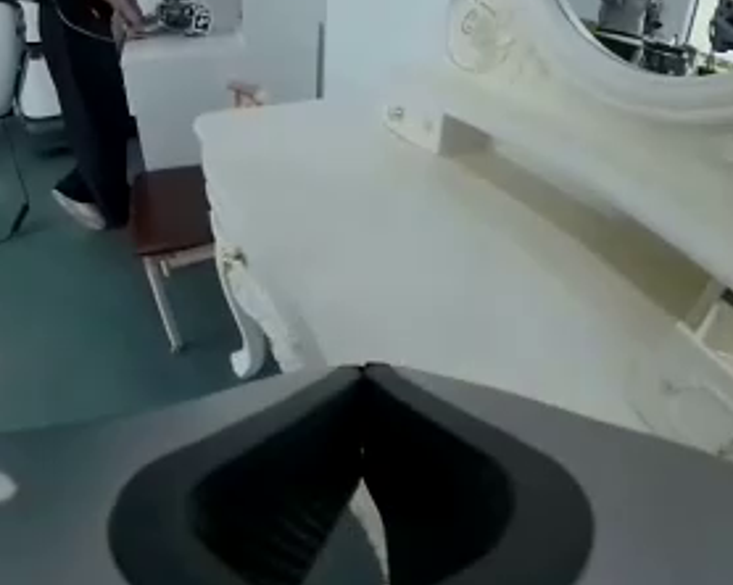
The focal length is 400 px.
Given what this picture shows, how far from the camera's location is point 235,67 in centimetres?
102.3

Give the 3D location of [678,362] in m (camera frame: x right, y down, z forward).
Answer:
(0.219, 0.061, 0.249)

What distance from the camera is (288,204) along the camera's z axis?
458 mm

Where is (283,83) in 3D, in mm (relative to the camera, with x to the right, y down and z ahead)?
(-270, -653, 1124)

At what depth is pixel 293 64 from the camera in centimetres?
109.8

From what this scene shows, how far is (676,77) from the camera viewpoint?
1.052 ft

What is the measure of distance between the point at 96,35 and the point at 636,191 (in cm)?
150.7

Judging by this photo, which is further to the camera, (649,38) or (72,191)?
(72,191)

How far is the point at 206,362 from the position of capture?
116.5 cm

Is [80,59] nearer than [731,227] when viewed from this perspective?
No

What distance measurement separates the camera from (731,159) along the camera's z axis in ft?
1.005

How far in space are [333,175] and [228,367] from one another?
83.8 centimetres

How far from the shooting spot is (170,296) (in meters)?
1.304

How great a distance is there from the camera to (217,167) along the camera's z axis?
510 mm

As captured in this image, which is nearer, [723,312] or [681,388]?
[681,388]

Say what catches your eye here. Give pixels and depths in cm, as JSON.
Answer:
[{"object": "person", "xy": [96, 30], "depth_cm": 96.0}]

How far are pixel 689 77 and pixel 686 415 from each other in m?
0.331

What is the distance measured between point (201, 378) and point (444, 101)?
0.997 meters
